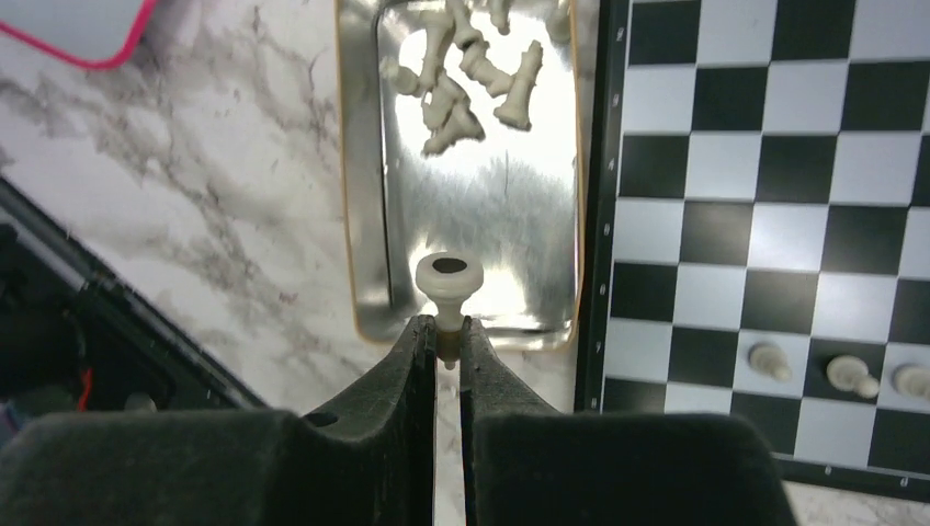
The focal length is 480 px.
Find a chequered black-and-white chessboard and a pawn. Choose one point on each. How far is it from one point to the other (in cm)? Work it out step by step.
Chequered black-and-white chessboard: at (770, 229), depth ≈ 22.7 cm
Pawn: at (847, 369), depth ≈ 22.1 cm
Difference across the image ≈ 7.4 cm
Depth difference = 22.7 − 22.1 = 0.6 cm
Distance = √(difference across the image² + depth difference²) = √(7.4² + 0.6²) = 7.4 cm
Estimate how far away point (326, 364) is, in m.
0.319
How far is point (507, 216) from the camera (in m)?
0.272
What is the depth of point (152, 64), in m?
0.322
